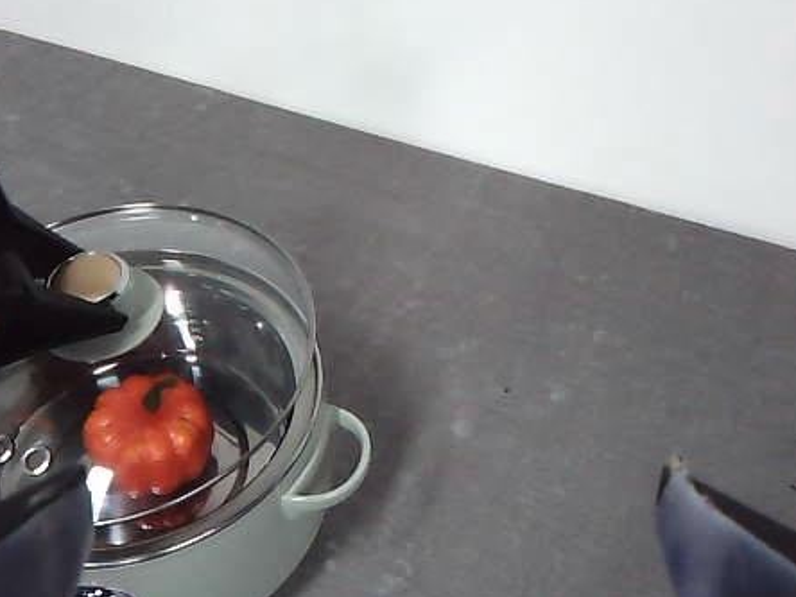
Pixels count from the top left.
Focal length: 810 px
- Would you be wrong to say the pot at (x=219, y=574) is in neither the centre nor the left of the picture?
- yes
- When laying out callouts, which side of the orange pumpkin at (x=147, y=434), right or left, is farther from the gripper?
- left
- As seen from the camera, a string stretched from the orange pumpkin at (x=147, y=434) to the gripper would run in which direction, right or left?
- right
